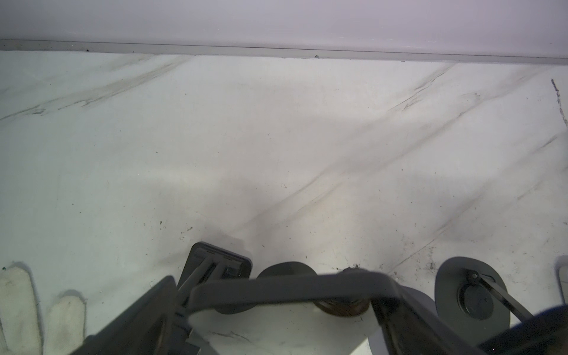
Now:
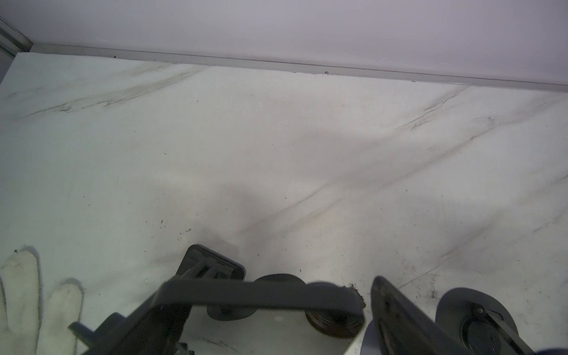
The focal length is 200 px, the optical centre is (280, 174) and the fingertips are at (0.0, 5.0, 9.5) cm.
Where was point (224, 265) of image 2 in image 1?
[231, 260]
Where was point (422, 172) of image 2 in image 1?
[416, 151]
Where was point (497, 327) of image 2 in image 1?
[490, 289]
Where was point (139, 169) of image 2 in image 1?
[130, 170]
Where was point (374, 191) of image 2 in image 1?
[372, 173]
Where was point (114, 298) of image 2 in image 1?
[120, 305]
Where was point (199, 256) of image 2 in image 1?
[205, 253]
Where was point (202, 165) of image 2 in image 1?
[197, 161]
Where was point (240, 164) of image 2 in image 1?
[236, 156]
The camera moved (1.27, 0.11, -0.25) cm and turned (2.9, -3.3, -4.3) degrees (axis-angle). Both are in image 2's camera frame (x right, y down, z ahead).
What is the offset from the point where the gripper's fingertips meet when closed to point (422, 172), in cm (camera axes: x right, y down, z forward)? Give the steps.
Match in image 1: (416, 151)
Lens distortion: small
Corrected for the turn = (416, 151) rotated by (-2.9, 3.3, 4.3) degrees = (434, 172)
Parallax in x = 434 - 422 = 12 px
Pixels from centre = 434 - 280 = 154 px
Depth = (focal length * move right - pixels from centre * move ahead) / parallax = (200 * 1.27 - 154 * (-0.25)) / 12 = (254 - (-38.5)) / 12 = 292.5 / 12 = 24.4 cm
Right of the camera ≈ 17.5 cm
Down from the camera ≈ -0.2 cm
Offset = (right, down, depth) - fingertips = (17.5, -0.2, 24.4) - (0.0, 5.0, 9.5) = (17.5, -5.2, 14.9) cm
Between the fingers? no
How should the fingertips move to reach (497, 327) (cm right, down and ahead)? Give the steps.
Match in image 1: (490, 289)
Lens distortion: small
Corrected for the turn = (490, 289) rotated by (-2.9, 3.3, 4.3) degrees = (513, 329)
Parallax in x = 513 - 497 = 16 px
Pixels from centre = 513 - 280 = 233 px
Depth = (focal length * move right - pixels from centre * move ahead) / parallax = (200 * 1.27 - 233 * (-0.25)) / 16 = (254 - (-58.25)) / 16 = 312.25 / 16 = 19.5 cm
Right of the camera ≈ 21.3 cm
Down from the camera ≈ 14.1 cm
Offset = (right, down, depth) - fingertips = (21.3, 14.1, 19.5) - (0.0, 5.0, 9.5) = (21.3, 9.1, 10.0) cm
Between the fingers? no
